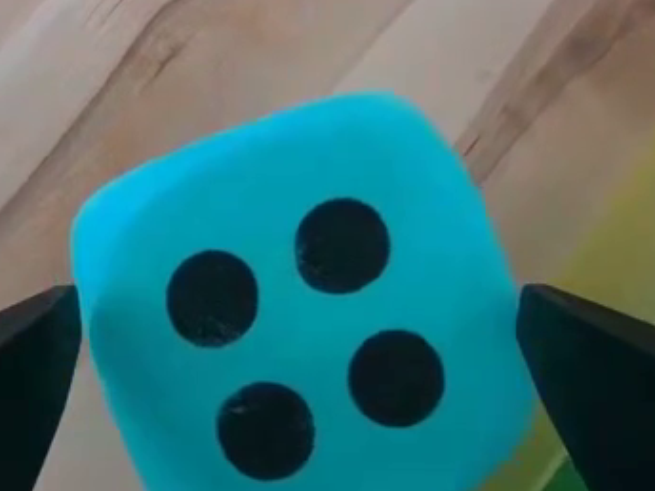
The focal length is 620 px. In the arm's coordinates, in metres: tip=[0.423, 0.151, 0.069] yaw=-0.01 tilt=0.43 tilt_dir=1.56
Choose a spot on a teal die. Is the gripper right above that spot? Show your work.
Teal die: pixel (299, 335)
Going straight down, the gripper lands at: (304, 306)
Gap right in the image ≈ -0.001 m
Gap up in the image ≈ -0.005 m
Image right, in the arm's axes = (cos(yaw), sin(yaw)) = (cos(-0.01), sin(-0.01)) = (1.000, -0.010)
Image up, in the arm's axes = (-sin(yaw), cos(yaw)) = (0.010, 1.000)
Move = gap right × image right + gap up × image up = -0.001 × (1.000, -0.010) + (-0.005) × (0.010, 1.000) = (-0.001, -0.005) m
Goal = tip + move = (0.423, 0.151) + (-0.001, -0.005) = (0.422, 0.146) m
Distance to move = √((-0.001)² + (-0.005)²) = 0.005 m
Lined up (within 0.02 m)? 0.005 < 0.02, so yes
